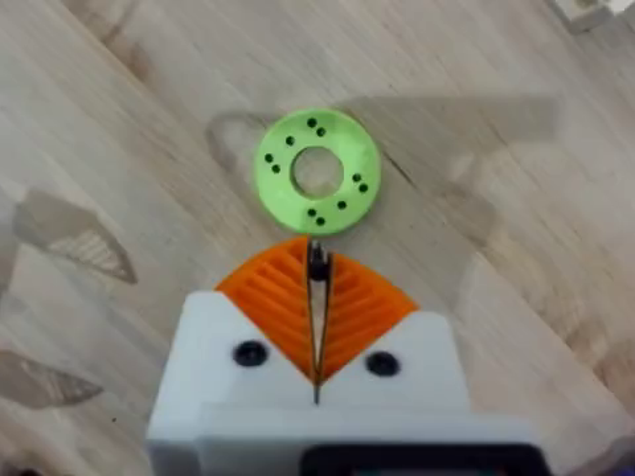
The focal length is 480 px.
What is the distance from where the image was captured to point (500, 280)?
0.368 m

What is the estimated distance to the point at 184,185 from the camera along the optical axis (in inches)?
14.13

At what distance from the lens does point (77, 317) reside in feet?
1.274

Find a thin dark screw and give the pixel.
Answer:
(318, 265)

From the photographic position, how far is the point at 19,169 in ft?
1.183

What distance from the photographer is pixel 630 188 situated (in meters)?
0.350

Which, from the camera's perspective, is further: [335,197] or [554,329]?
[554,329]

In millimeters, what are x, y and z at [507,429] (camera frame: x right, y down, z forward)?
(42, 43, 110)

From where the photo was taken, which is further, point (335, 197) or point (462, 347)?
point (462, 347)

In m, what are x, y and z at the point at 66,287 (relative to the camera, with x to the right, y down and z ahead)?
(-0.201, 0.040, 0.382)

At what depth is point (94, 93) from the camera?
34.6 centimetres

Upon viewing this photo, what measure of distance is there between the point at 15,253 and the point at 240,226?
18.3 centimetres

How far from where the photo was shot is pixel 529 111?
1.116 ft

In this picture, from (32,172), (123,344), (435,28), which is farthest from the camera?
(123,344)

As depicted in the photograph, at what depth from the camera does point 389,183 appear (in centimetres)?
35.4

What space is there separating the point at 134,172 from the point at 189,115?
61mm

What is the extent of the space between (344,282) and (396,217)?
7.53 inches

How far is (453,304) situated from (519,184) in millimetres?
101
